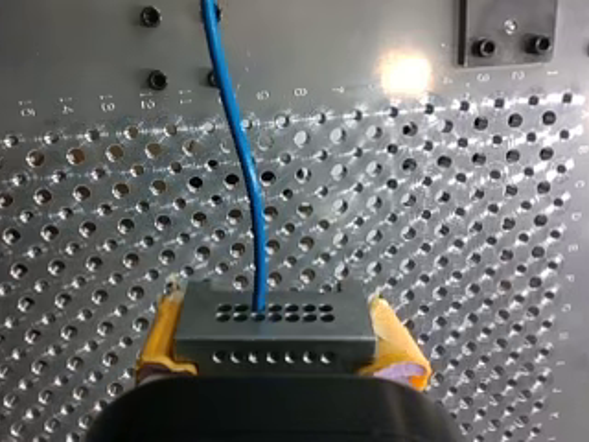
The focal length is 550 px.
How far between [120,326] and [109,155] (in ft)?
0.325

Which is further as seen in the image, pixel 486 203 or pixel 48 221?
pixel 486 203

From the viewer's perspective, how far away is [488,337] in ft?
1.167

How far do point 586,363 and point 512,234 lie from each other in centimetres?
11.0

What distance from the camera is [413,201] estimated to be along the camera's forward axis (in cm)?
32.4

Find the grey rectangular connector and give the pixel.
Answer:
(275, 332)

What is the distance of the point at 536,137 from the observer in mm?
324

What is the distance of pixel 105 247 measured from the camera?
0.302 metres

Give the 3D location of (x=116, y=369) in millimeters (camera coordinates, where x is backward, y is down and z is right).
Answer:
(-322, 88, -105)

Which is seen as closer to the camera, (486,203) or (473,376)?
(486,203)

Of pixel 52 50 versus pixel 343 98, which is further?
pixel 343 98

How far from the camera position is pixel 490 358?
360 millimetres

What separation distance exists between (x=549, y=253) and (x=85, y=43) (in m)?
0.288

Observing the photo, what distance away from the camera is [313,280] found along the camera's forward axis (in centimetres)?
32.7

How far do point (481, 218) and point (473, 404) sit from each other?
0.417ft

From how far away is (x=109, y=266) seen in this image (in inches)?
12.00

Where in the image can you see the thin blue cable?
(253, 181)

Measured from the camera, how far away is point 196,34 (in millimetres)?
280

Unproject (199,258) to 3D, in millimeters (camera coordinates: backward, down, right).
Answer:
(-313, 22, -54)
